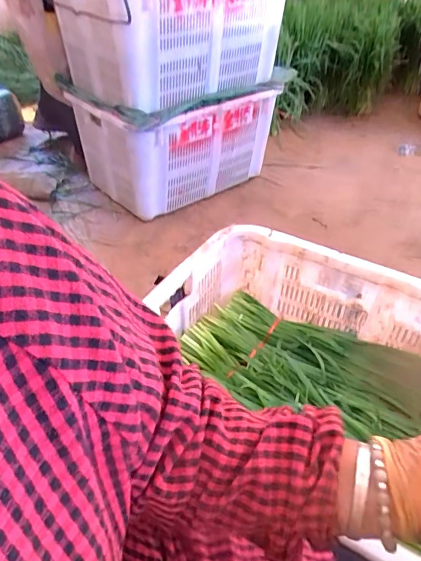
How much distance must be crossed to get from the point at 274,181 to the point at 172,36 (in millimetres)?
781

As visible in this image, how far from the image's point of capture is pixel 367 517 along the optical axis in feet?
0.967

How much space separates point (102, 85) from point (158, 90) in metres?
0.209

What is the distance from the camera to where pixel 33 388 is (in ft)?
0.638

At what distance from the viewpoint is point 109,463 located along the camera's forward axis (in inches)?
9.38

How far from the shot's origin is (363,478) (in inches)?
11.85

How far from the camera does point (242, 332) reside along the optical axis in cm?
87.1

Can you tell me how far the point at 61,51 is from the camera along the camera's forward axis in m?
1.508

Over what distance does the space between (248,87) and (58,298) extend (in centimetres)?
153.4

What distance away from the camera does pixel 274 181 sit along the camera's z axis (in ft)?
6.331

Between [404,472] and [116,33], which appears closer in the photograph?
[404,472]

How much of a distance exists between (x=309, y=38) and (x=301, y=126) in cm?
39.8

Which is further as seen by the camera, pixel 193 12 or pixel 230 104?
pixel 230 104

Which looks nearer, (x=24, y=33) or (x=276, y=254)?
(x=276, y=254)

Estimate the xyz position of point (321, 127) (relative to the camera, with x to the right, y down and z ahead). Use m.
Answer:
(0.576, -0.799, 2.351)

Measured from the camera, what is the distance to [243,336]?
0.868 meters

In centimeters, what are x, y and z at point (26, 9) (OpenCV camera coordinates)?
(-60.3, -87.9, 143.1)

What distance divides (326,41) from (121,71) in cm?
134.7

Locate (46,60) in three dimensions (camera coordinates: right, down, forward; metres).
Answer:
(-0.579, -0.774, 1.542)

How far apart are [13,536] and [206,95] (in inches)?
58.44

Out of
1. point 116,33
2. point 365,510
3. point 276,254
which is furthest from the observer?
point 116,33

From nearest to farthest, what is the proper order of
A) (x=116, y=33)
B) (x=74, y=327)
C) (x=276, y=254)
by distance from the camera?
(x=74, y=327) → (x=276, y=254) → (x=116, y=33)

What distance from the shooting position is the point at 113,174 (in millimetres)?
1607
